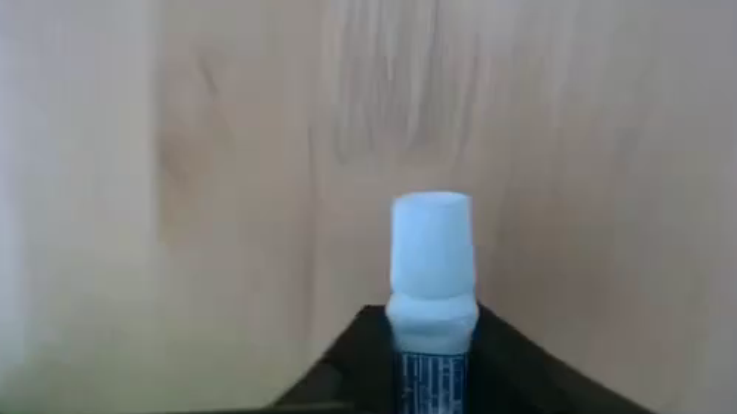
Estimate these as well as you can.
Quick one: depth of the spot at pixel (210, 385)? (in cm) Estimated at 13.0 cm.
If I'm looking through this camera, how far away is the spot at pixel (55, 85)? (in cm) Around 13.0 cm.
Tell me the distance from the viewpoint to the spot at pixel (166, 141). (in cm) That's 12.4 cm.
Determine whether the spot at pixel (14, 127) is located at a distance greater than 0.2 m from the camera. Nope.
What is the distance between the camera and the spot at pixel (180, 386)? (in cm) 13.2 cm from the camera.
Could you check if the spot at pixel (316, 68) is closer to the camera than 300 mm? Yep.
